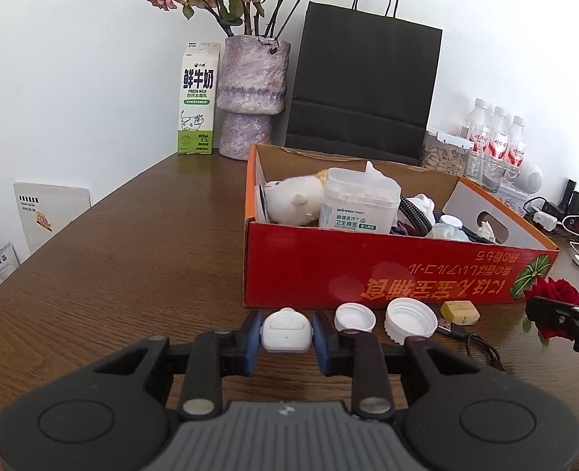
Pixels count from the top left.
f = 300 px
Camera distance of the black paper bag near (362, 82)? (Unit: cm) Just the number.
48.3
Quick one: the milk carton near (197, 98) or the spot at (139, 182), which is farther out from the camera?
milk carton near (197, 98)
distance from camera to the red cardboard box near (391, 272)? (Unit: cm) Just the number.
21.0
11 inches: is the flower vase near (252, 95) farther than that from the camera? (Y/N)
Y.
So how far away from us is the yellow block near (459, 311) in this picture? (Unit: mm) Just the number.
222
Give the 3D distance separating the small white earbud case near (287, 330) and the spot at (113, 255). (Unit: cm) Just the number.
20.7
